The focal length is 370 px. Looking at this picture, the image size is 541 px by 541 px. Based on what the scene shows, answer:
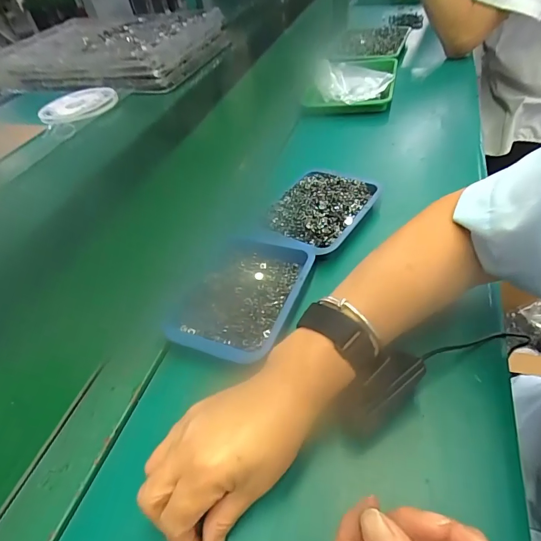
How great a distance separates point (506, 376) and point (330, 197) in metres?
0.263

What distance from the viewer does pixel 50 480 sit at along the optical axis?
11.48 inches

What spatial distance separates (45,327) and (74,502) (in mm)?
676

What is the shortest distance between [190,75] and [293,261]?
78.4 centimetres

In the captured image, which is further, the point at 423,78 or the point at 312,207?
the point at 423,78

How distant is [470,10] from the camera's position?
2.435 ft

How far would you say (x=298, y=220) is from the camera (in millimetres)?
442

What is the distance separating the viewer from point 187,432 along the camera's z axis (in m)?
0.245

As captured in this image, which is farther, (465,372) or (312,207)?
(312,207)

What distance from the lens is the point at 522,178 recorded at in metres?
0.250

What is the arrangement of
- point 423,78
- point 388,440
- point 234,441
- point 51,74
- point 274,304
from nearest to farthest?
point 234,441 → point 388,440 → point 274,304 → point 423,78 → point 51,74

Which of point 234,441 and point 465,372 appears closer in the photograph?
point 234,441

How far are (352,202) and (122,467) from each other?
0.385 m

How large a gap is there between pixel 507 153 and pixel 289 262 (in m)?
0.802

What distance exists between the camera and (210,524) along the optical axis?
0.240 metres

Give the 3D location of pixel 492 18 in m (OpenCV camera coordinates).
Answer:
(0.426, -0.484, 0.721)

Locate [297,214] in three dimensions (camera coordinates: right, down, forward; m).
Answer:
(0.033, -0.066, 0.448)

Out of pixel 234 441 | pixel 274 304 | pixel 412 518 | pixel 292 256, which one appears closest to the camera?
pixel 412 518

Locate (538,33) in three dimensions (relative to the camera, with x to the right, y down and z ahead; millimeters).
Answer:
(568, -503, 795)

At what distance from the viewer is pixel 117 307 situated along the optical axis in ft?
3.091

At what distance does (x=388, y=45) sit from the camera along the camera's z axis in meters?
0.870

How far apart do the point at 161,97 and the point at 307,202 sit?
2.074ft

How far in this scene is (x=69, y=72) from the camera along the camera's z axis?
953 mm
